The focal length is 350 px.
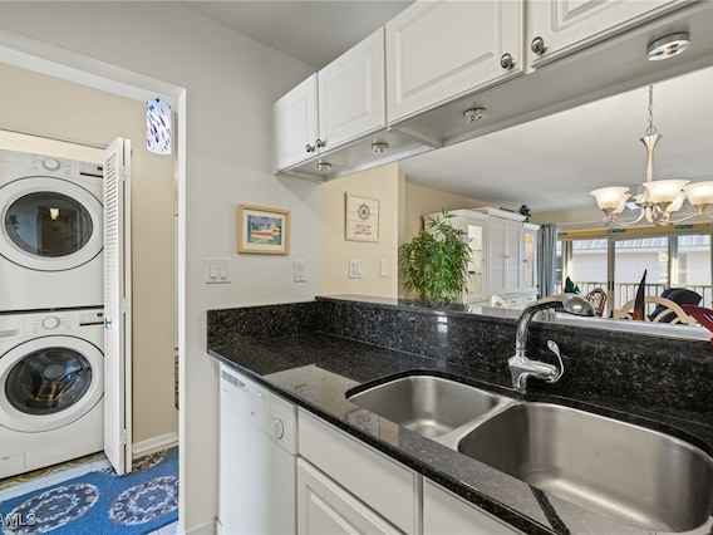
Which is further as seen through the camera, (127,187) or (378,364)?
(127,187)

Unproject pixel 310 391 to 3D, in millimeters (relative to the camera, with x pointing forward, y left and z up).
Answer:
(1066, 142, -382)

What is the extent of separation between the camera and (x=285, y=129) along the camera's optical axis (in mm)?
1712

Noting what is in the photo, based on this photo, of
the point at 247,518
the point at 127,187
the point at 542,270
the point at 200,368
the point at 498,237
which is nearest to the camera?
the point at 247,518

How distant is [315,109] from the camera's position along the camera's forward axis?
1.49 meters

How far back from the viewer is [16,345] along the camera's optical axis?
6.56 feet

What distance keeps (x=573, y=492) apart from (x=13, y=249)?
2.88 metres

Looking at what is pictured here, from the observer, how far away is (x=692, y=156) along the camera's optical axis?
3.46 meters

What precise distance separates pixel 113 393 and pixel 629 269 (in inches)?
293

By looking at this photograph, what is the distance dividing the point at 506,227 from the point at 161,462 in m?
4.59

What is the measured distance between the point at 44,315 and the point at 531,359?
264cm

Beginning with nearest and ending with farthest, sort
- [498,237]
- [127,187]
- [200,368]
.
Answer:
1. [200,368]
2. [127,187]
3. [498,237]

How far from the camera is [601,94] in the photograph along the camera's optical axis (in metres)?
0.97

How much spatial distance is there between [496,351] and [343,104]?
42.8 inches

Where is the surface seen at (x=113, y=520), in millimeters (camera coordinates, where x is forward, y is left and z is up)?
(1726, 1226, -1275)

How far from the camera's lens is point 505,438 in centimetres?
97

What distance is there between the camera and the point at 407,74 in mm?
1112

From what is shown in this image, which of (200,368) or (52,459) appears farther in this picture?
(52,459)

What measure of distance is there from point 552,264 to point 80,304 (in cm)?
682

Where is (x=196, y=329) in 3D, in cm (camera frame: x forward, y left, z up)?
(160, 75, -29)

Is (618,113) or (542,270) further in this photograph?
(542,270)

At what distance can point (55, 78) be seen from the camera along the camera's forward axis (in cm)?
213

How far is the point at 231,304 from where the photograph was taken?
1708 mm
